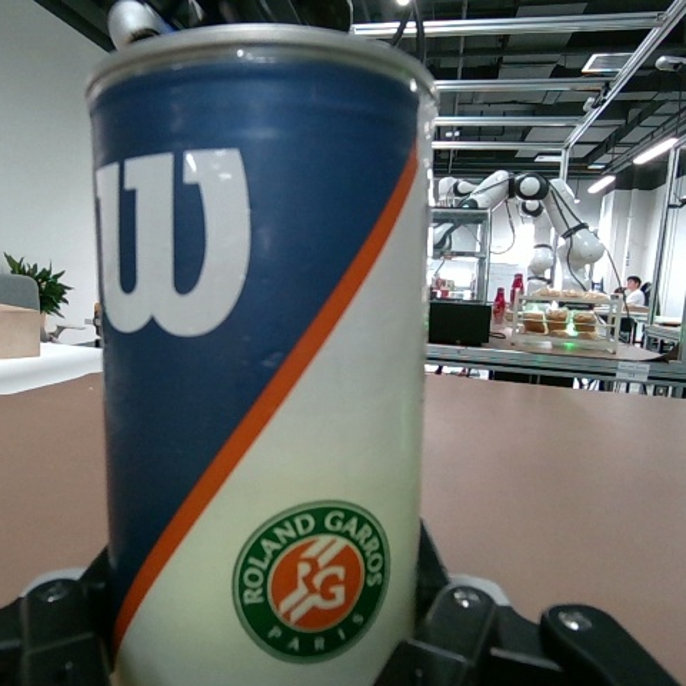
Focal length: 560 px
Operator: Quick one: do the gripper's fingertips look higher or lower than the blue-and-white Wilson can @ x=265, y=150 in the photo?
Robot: lower
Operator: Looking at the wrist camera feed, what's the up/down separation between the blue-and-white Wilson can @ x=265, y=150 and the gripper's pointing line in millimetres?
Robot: up 99
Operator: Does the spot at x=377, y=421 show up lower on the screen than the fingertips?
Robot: no
